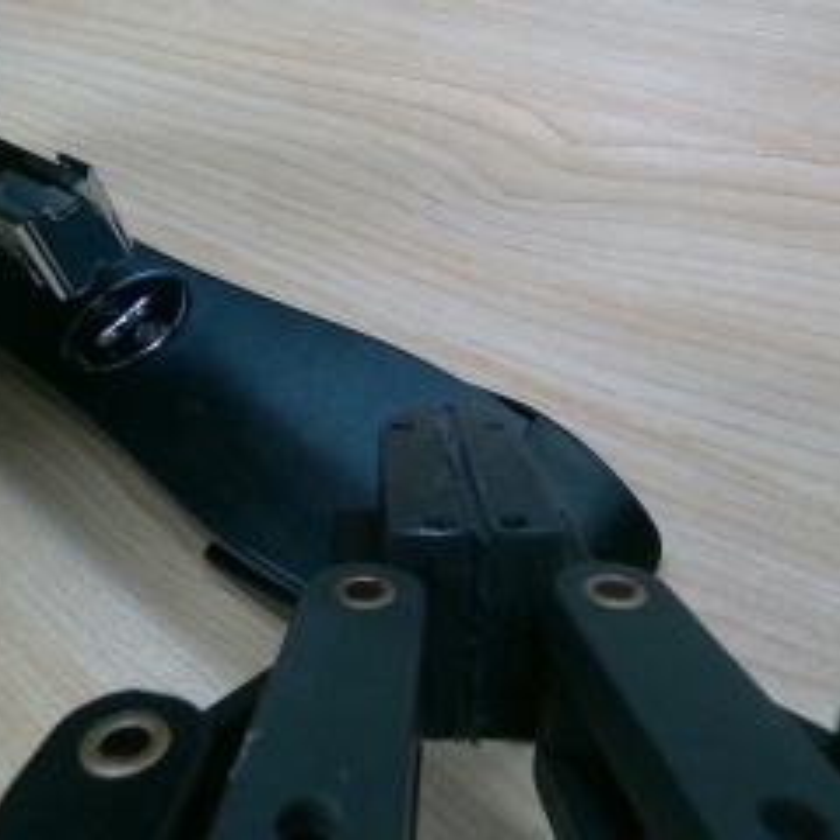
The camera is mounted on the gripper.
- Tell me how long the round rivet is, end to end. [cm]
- 2.7 cm
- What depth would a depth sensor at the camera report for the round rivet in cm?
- 15.3 cm
